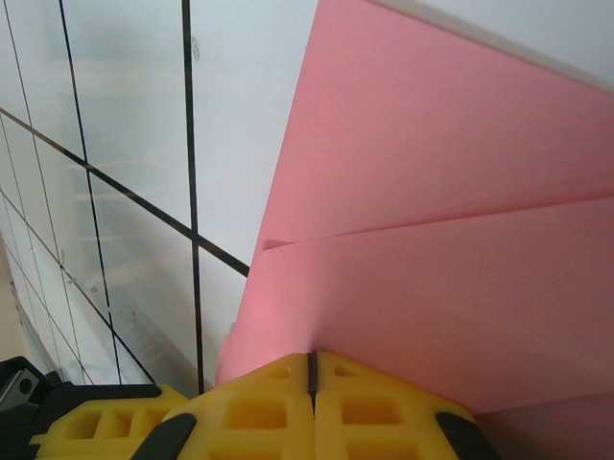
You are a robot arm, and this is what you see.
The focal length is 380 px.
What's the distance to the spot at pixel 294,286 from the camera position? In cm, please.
Roughly 9.3 cm from the viewpoint.
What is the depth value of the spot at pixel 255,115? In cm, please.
About 8.8 cm from the camera.
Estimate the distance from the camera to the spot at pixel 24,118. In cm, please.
It's 25.3 cm away.
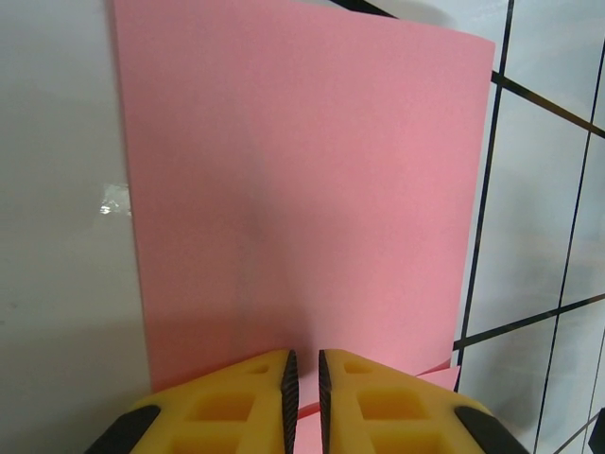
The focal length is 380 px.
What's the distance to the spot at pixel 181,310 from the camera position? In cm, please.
Roughly 7.6 cm from the viewpoint.
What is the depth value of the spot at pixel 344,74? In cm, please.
About 9.1 cm from the camera.
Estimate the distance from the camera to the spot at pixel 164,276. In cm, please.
It's 7.3 cm away.
